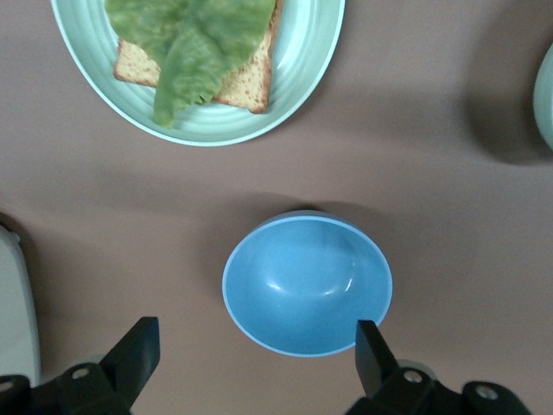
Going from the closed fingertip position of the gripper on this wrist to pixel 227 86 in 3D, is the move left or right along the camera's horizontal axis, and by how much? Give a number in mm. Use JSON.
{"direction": "left", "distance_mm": 27}

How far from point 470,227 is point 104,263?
350mm

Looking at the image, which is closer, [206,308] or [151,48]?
[151,48]

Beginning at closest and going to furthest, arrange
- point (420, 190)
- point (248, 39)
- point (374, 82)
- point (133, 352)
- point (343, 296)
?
point (133, 352) → point (248, 39) → point (374, 82) → point (420, 190) → point (343, 296)

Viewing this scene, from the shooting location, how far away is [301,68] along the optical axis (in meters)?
0.247

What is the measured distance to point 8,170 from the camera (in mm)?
304

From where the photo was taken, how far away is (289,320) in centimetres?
31.4

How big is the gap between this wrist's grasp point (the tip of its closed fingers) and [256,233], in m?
0.110

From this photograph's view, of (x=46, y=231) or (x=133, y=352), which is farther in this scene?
(x=46, y=231)

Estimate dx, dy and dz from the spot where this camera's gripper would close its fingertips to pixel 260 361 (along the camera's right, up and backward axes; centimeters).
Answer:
(-1.1, -10.5, -20.6)

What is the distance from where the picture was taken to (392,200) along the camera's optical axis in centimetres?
29.2

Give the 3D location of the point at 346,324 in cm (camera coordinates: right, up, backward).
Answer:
(6.0, -10.1, -29.8)

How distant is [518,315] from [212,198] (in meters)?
0.318

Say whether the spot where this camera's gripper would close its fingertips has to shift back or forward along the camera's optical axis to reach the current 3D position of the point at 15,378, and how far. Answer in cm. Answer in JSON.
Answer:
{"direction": "back", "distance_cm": 6.3}

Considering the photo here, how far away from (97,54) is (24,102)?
88mm

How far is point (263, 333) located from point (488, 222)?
8.73 inches

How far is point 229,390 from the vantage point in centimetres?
38.9

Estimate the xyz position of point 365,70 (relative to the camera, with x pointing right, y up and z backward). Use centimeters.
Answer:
(6.6, 10.8, -25.5)

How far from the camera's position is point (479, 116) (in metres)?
0.261

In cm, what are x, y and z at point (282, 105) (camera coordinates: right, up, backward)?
(0.3, 8.0, -25.3)

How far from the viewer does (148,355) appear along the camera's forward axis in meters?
0.138

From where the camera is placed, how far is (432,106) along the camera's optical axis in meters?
0.261

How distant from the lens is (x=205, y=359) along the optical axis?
37.4 centimetres

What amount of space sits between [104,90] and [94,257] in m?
0.170

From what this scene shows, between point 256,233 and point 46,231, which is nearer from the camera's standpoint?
point 256,233

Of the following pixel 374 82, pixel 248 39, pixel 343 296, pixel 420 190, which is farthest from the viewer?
pixel 343 296

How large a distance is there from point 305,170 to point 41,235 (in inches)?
10.52
